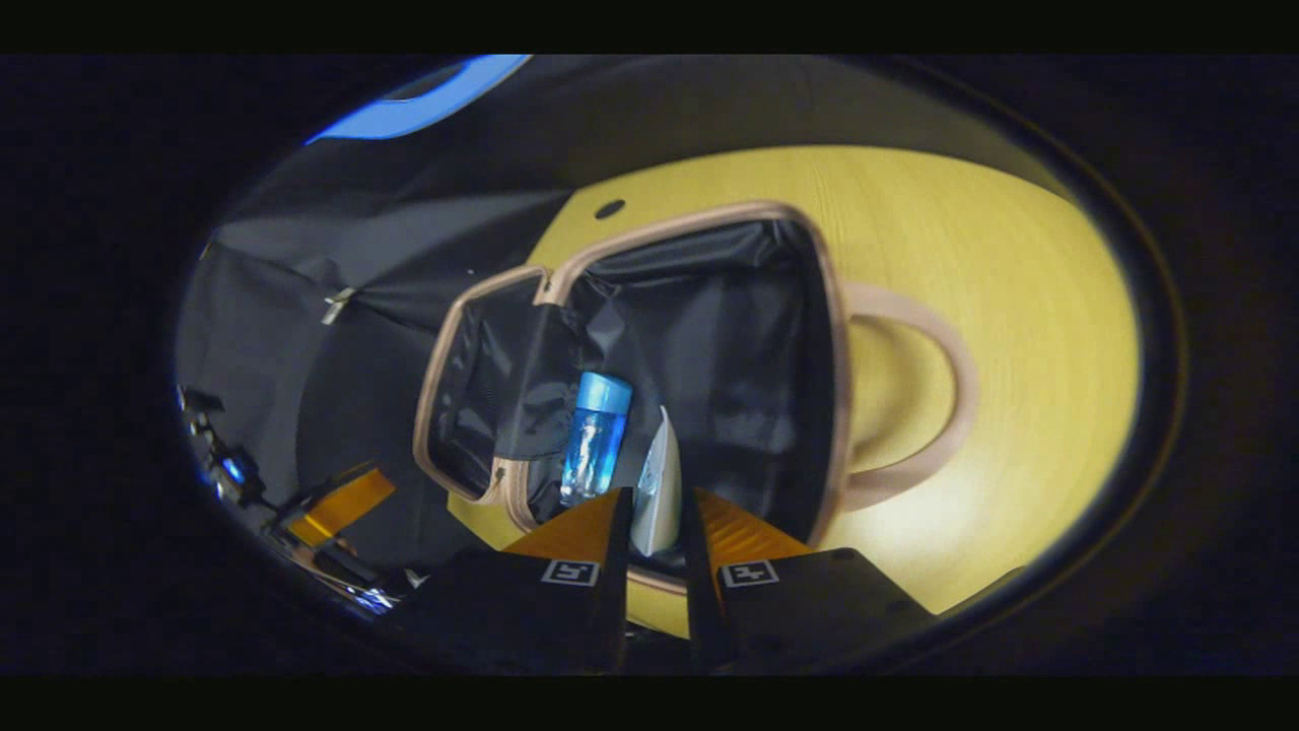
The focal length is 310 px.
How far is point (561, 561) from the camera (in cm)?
7.1
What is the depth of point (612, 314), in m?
0.28
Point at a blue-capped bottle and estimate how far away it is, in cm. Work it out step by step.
Position in the image: (602, 392)
Opposite edges: (570, 437), (619, 447)
Size in pixels = sqrt((619 - 570)^2 + (447 - 437)^2) = 50 px
Physical size ≈ 4.1 cm
Depth = focal length * physical size / size in pixels = 310 * 4.1 / 50 = 25.4 cm
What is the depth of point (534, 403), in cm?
24.3
